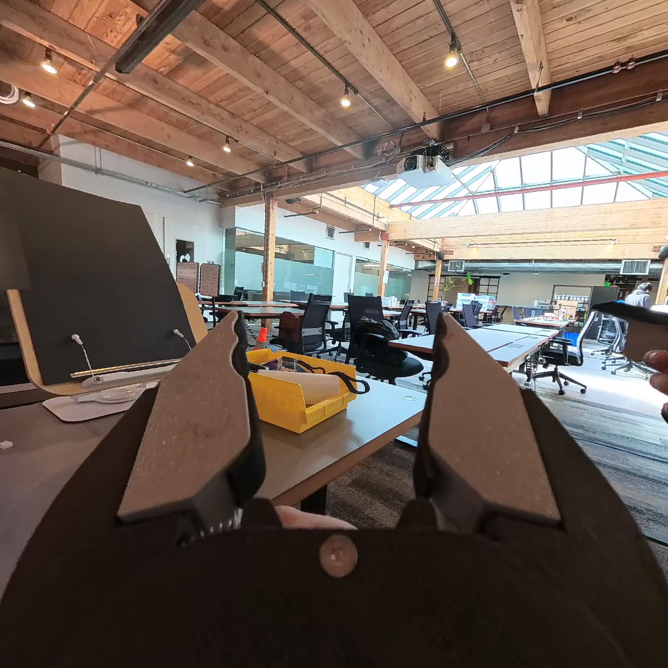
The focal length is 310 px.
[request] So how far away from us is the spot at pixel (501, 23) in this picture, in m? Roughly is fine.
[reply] Approx. 2.73 m
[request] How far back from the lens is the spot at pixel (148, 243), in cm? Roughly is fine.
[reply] Approx. 78 cm
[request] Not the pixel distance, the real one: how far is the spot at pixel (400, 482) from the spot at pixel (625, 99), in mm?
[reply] Approx. 4345 mm
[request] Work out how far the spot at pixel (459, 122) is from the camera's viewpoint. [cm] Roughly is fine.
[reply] Approx. 412 cm
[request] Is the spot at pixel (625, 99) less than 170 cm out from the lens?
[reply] No
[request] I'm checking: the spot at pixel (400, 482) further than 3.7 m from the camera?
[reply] No
